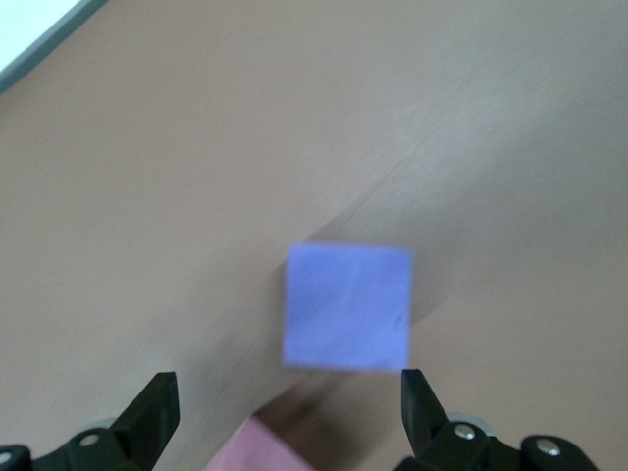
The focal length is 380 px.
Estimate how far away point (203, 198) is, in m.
0.251
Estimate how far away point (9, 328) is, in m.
0.263
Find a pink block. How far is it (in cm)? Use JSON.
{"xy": [253, 448], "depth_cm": 22.6}
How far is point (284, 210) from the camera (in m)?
0.247
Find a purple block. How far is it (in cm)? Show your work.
Location: (347, 291)
Opposite edges: (286, 304), (410, 310)
Size in the image = sqrt((410 - 286)^2 + (310 - 304)^2) = 124 px
Actual size: about 6.0 cm
Depth = focal length * actual size / size in the image = 380 * 6.0 / 124 = 18.4 cm
